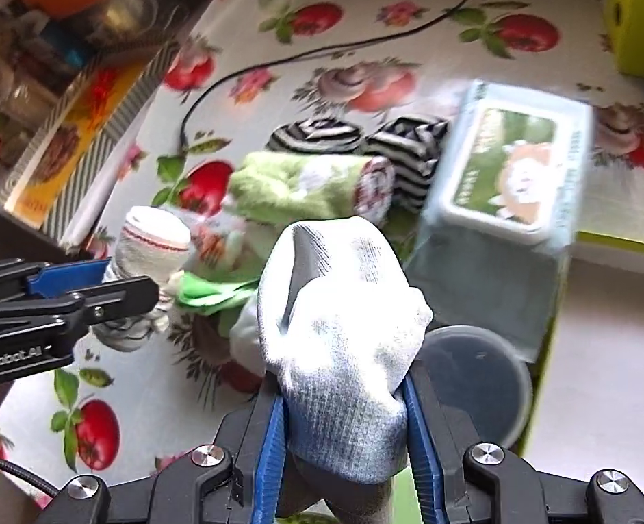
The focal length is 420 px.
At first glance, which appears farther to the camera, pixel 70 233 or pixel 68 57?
pixel 68 57

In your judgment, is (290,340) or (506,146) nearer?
(290,340)

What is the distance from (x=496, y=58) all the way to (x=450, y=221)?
22.7 cm

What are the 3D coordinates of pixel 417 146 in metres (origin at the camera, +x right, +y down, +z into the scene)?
(0.063, -0.077, 0.268)

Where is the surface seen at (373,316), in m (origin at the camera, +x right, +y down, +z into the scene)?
(0.013, 0.014, 0.110)

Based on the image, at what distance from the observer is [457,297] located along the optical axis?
0.766 ft

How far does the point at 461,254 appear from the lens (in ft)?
0.735

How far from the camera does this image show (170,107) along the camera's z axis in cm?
44.9

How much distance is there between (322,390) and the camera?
0.099 metres

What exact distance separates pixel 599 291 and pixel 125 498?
27.4cm

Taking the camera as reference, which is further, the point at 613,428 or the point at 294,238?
the point at 613,428

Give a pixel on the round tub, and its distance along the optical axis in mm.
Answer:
(470, 383), 191 mm

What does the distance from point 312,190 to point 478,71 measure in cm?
20.9

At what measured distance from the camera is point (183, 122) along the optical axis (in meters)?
0.437

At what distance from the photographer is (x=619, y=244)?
8.24 inches

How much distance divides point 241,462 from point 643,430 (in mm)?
246

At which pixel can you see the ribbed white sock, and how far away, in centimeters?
(335,340), 10.5 centimeters

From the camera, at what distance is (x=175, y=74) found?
0.446m

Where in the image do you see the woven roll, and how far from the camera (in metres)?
[148, 246], 0.205 metres

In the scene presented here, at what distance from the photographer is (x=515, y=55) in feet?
1.092
